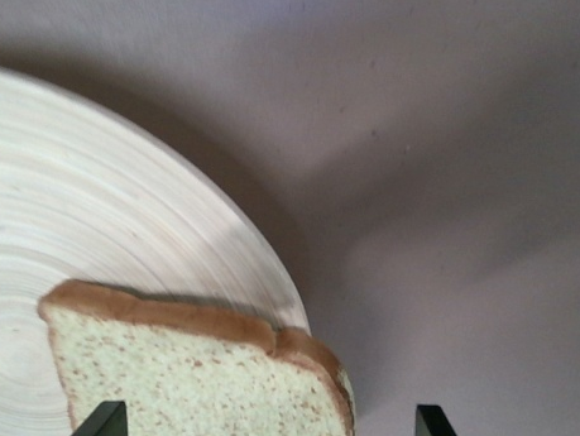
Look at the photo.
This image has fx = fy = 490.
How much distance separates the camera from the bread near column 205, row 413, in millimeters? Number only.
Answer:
214
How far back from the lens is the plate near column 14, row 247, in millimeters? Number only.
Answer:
221
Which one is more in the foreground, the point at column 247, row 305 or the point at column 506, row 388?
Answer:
point at column 247, row 305
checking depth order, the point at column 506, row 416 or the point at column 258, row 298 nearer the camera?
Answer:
point at column 258, row 298
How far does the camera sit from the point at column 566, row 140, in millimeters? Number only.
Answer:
209
